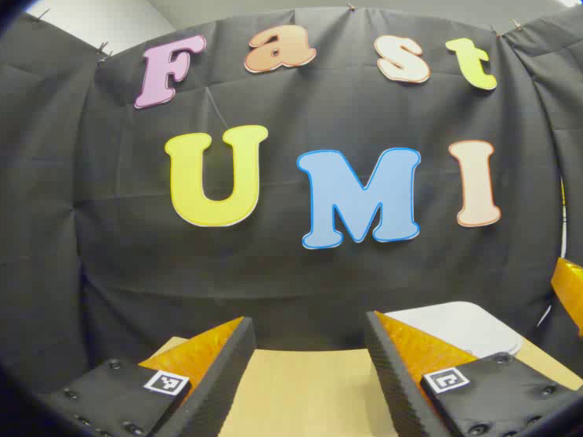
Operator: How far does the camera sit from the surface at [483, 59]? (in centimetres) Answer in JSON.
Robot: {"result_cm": 50.6}
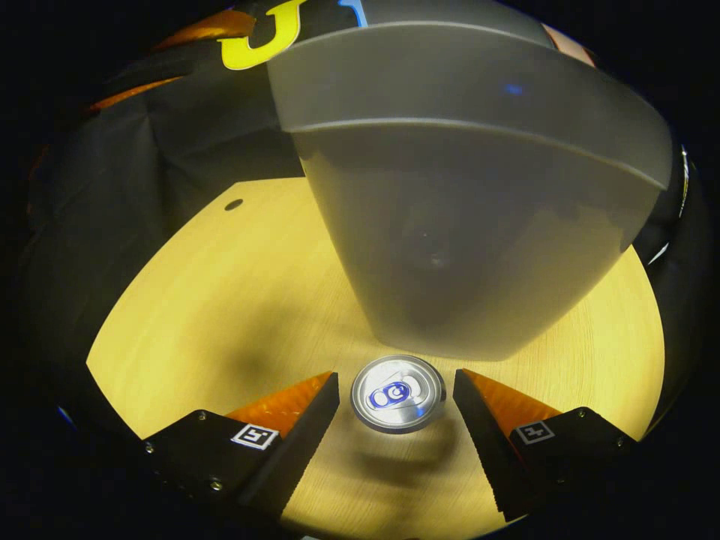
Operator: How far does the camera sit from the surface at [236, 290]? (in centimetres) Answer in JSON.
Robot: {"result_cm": 34.8}
